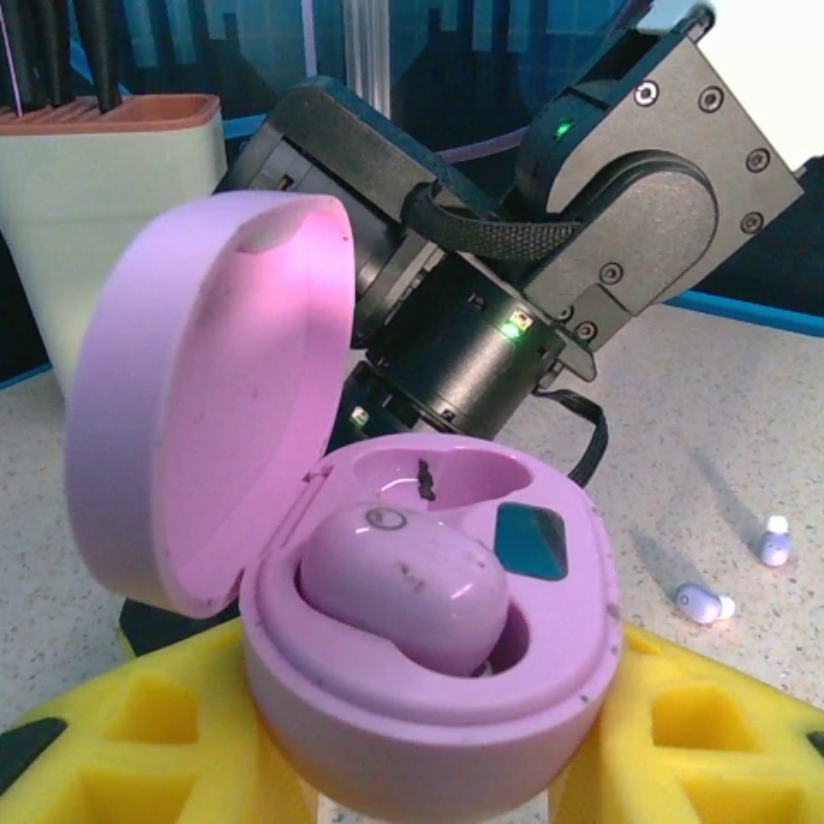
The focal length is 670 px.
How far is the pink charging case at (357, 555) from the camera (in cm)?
5.7
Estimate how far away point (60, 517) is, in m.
0.389
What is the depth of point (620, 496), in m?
0.406
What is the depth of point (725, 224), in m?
0.188
